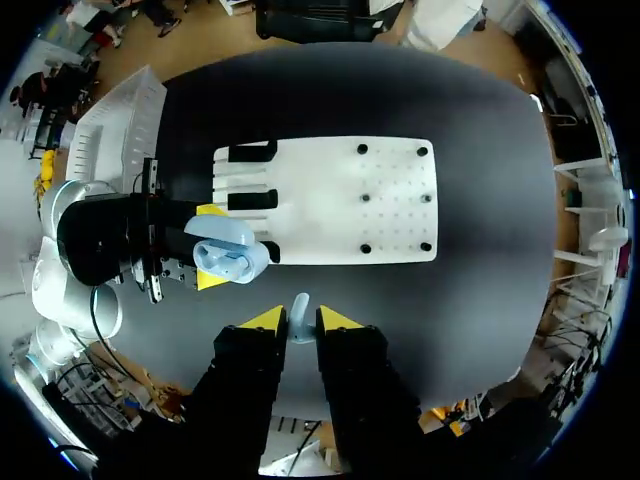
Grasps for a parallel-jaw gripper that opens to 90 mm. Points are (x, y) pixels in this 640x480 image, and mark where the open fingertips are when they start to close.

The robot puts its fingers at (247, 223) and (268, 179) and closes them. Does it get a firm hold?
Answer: Yes

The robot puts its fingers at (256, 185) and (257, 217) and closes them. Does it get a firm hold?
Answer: Yes

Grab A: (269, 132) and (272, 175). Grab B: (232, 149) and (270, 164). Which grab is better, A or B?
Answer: A

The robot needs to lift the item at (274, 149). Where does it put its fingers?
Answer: [[255, 171], [258, 139]]

